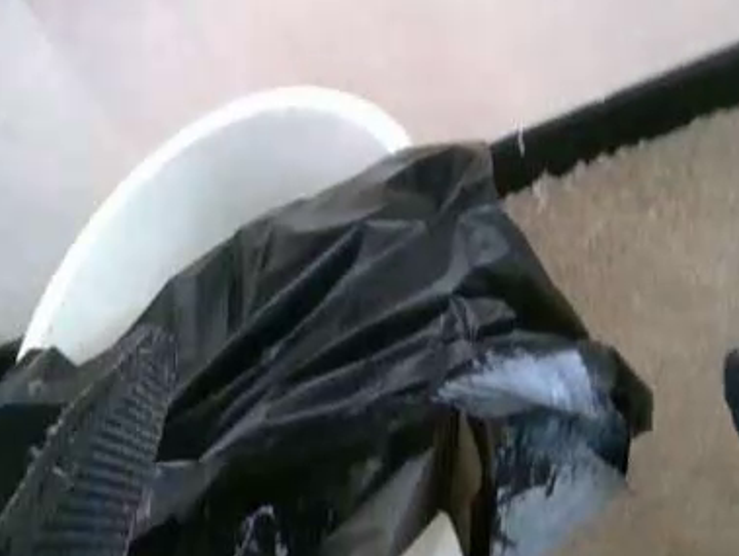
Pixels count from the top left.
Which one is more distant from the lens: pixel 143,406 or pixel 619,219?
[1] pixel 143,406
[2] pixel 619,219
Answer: [2] pixel 619,219
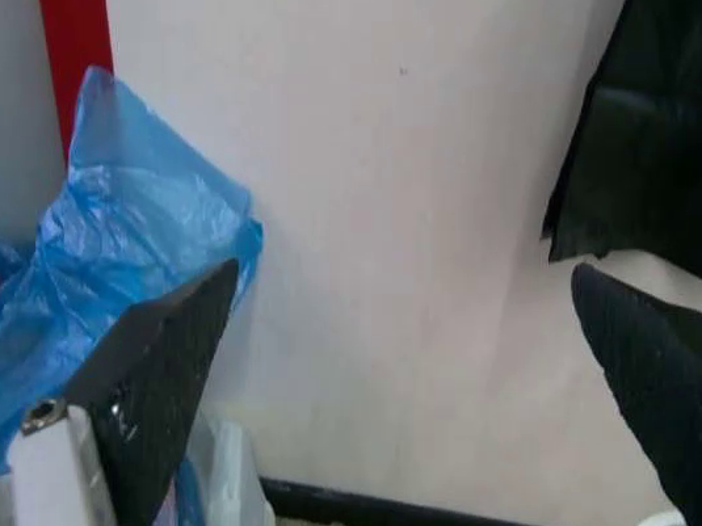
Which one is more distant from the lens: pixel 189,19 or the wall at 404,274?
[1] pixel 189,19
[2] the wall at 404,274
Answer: [2] the wall at 404,274
